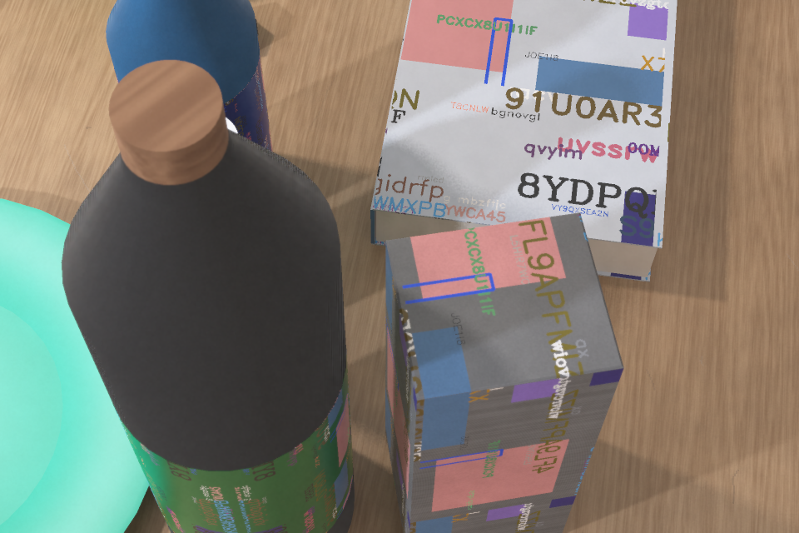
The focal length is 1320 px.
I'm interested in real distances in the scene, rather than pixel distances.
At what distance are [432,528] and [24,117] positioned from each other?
33.4 centimetres

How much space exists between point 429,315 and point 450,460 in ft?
0.233

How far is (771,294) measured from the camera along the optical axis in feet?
2.219

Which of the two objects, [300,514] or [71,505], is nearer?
[300,514]

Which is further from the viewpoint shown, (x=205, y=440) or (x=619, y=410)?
(x=619, y=410)

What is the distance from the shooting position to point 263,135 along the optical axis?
2.095 feet

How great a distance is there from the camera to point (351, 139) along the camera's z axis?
2.366ft

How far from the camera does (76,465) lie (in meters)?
0.618

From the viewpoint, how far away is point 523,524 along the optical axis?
58.8 centimetres

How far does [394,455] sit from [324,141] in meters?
0.203

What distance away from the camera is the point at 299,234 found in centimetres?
39.7

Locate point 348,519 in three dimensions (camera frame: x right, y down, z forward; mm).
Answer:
(-23, 115, 601)

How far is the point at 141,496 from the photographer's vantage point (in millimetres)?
605

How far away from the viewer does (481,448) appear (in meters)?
0.496

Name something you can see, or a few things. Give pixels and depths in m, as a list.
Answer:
- box (495,375): 0.450 m

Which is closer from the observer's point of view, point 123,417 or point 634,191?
point 123,417

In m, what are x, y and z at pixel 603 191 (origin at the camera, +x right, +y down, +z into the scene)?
(0.103, -0.038, 0.664)

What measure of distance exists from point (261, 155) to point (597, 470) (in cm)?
30.2
